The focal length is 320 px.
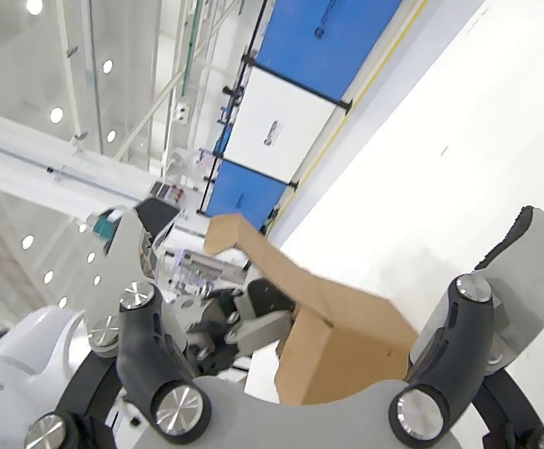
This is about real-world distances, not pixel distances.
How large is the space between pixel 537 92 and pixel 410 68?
2.214 metres

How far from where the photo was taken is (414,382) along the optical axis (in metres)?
0.062

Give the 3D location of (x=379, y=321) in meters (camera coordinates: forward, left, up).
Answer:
(0.222, -0.071, -0.068)

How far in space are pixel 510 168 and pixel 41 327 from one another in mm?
403

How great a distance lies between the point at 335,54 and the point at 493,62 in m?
2.873

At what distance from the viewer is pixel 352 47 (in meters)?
2.668

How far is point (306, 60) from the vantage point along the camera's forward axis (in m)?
2.828

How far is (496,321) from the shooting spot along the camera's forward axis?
0.073 metres

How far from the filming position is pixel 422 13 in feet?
6.922

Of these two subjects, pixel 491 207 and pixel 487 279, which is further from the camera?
pixel 491 207

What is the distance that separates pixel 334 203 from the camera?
21.45 inches

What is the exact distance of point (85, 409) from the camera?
0.262 feet

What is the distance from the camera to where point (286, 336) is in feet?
0.864

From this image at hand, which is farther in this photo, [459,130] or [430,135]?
[430,135]

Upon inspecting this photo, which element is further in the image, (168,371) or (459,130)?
(459,130)

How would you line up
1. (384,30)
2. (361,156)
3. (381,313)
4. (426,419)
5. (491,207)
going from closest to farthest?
(426,419), (491,207), (381,313), (361,156), (384,30)

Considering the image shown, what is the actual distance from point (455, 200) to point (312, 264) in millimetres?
324

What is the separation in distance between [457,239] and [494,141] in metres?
0.080

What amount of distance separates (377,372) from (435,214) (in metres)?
0.138

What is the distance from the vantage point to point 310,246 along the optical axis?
0.593m

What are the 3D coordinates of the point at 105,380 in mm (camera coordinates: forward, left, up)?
(86, 40, -37)

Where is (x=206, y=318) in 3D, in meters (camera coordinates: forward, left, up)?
(0.291, 0.057, -0.080)

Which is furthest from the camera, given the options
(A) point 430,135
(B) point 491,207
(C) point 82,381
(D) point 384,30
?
(D) point 384,30
